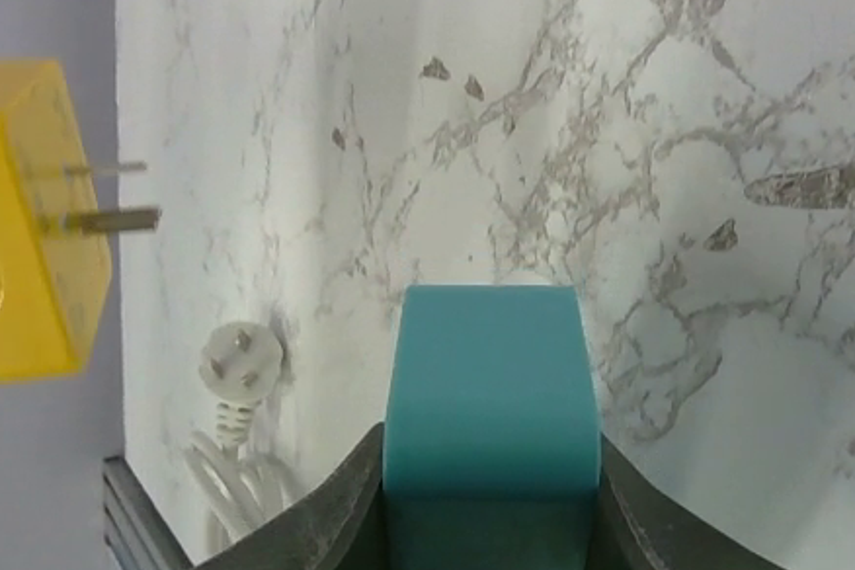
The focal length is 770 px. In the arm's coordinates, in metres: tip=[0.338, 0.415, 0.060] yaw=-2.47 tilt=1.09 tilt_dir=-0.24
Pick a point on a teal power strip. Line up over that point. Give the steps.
Teal power strip: pixel (485, 393)
Going straight down, the gripper lands at: (648, 409)
Gap right in the image ≈ 0.025 m (measured in the arm's xy plane; from this camera angle, the point appears left of the landing spot)
Gap up in the image ≈ 0.015 m
Image right, in the arm's axes = (cos(yaw), sin(yaw)) = (cos(-2.47), sin(-2.47)) = (-0.783, -0.622)
Image up, in the arm's axes = (-sin(yaw), cos(yaw)) = (0.622, -0.783)
Move = gap right * image right + gap up * image up = 0.025 * (-0.783, -0.622) + 0.015 * (0.622, -0.783) = (-0.010, -0.027) m
New position = tip + move = (0.338, 0.415) + (-0.010, -0.027) = (0.328, 0.388) m
Length of the move = sqrt((-0.010)^2 + (-0.027)^2) = 0.029 m
Lined up already (within 0.02 m)? 0.029 >= 0.02, so no
